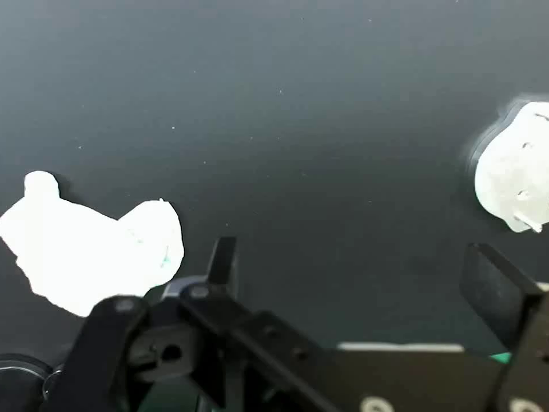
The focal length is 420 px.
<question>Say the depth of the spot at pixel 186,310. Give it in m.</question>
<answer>The camera is 0.109 metres from the spot at pixel 186,310.</answer>
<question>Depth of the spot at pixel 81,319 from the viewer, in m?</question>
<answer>The spot at pixel 81,319 sits about 0.633 metres away.</answer>
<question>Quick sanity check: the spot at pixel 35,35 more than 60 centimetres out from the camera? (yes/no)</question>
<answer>No</answer>
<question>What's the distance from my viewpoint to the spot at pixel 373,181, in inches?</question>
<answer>The camera is 23.4 inches from the spot at pixel 373,181.</answer>
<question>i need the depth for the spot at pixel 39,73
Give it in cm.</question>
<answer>Depth: 50.1 centimetres.</answer>
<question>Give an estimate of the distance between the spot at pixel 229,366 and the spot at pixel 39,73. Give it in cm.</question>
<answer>Estimated: 52.4 centimetres.</answer>
